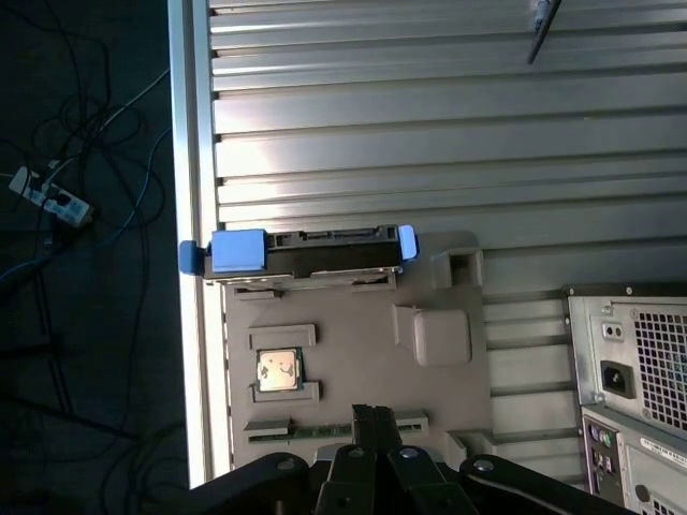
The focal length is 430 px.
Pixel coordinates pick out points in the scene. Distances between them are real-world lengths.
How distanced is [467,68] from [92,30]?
126.9 cm

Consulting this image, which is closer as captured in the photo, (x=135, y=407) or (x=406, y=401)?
(x=406, y=401)

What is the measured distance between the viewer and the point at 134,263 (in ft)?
3.846

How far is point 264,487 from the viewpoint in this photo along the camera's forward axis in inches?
3.84

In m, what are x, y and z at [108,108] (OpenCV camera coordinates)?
(-0.668, -0.440, 1.197)

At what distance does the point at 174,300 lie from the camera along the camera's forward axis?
1168 mm

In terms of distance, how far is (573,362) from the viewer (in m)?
0.365

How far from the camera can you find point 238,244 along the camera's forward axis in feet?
0.687

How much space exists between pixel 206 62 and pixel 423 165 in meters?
0.215

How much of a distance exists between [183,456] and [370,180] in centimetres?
107.8

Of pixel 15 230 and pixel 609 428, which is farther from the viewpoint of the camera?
pixel 15 230

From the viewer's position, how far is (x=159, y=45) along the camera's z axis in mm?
1211

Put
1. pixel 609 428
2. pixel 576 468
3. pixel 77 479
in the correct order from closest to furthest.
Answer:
pixel 609 428 < pixel 576 468 < pixel 77 479

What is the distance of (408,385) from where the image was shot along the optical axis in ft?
1.168

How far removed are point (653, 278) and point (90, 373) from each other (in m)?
1.272

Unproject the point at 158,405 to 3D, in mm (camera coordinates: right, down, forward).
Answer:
(-505, 387, 1149)

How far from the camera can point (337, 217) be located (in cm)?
37.2

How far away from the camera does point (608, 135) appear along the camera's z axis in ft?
1.246

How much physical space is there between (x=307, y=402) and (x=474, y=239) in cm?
19.7

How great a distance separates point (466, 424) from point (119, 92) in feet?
4.221

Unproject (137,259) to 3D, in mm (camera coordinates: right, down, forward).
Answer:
(-571, -12, 1174)

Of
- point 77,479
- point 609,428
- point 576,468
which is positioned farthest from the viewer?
point 77,479

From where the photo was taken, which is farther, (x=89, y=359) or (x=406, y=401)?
(x=89, y=359)
